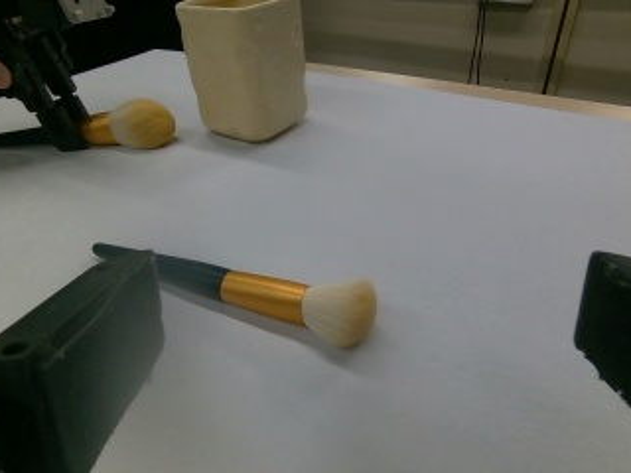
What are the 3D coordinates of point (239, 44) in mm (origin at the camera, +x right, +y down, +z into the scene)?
(-56, -143, 320)

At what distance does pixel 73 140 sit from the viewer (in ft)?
1.261

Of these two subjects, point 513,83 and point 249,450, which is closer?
point 249,450

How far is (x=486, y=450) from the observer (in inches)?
6.02

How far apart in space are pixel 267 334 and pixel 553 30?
4.679 ft

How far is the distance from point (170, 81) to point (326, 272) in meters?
0.413

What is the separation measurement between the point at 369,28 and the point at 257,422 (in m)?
1.604

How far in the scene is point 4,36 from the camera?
32.2 centimetres

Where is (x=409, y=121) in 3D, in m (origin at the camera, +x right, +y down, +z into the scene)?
(0.087, -0.107, 0.395)

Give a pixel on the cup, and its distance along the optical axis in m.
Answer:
(243,66), 0.329 m

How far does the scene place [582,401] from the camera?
16.5 cm

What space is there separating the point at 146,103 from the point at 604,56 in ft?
4.441

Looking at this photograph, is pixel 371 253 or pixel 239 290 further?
pixel 371 253

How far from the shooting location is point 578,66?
4.125 ft

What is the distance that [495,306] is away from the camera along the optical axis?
20.7cm

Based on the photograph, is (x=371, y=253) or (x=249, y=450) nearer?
(x=249, y=450)

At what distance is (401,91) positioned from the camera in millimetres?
460

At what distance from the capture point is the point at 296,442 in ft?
0.529
